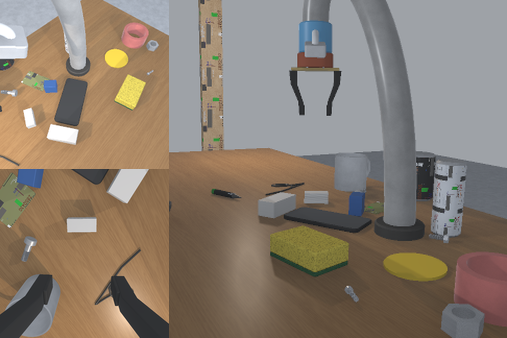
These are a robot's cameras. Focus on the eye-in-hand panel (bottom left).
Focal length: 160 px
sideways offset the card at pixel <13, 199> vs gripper 12.8 cm to the left, more or less.
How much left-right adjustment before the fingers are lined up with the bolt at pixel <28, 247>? Probably 10.5 cm to the left.
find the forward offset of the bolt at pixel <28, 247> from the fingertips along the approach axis Something like 17.8 cm.
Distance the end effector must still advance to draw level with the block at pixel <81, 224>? The block at pixel <81, 224>: 17.0 cm.
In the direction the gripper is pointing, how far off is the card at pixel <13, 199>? The card at pixel <13, 199> is 19.7 cm ahead.
